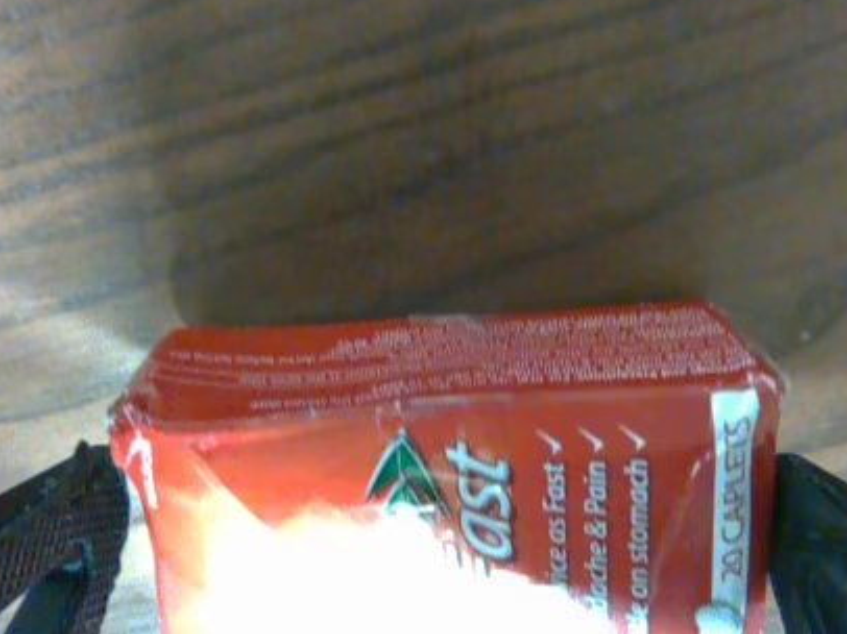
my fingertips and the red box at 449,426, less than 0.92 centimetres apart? no
